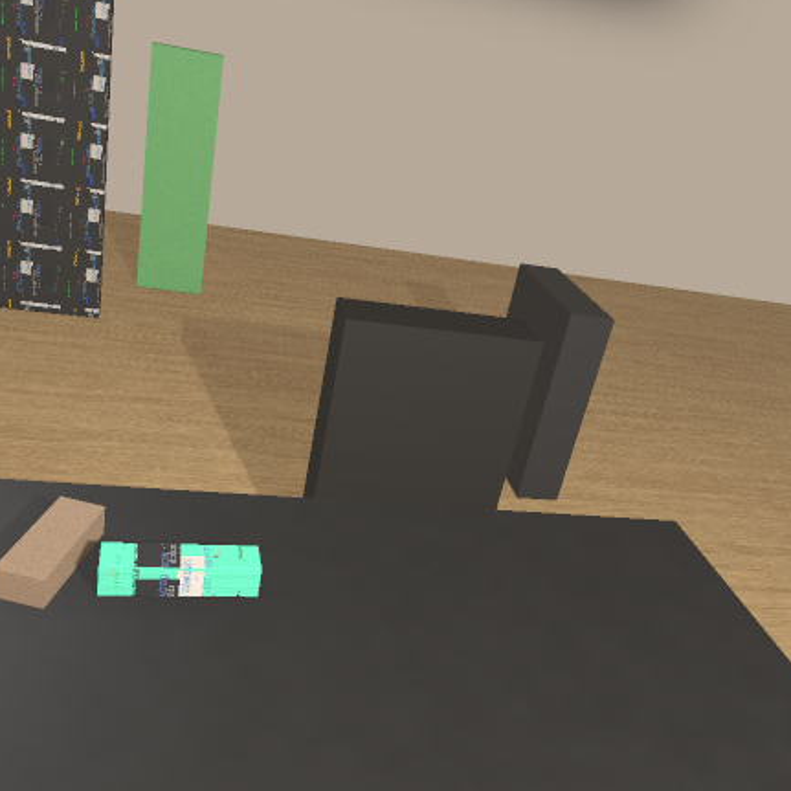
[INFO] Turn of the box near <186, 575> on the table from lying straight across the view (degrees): 13
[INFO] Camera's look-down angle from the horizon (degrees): 24
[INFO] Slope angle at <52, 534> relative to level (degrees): 0
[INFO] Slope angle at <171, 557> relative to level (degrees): 1
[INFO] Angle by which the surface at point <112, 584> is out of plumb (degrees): 0
